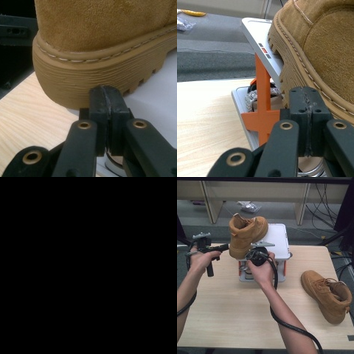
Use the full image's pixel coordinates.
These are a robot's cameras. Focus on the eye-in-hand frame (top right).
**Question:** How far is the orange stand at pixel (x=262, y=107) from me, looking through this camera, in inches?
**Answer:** about 8.9 inches

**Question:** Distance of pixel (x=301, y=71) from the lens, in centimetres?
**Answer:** about 14.7 centimetres

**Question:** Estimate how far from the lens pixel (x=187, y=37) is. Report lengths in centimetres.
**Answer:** about 161.1 centimetres

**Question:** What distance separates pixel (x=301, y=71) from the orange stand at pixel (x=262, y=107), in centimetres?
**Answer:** about 9.8 centimetres

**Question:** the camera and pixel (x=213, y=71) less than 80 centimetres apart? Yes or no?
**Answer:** no

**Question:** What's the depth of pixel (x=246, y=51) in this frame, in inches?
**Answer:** about 66.2 inches

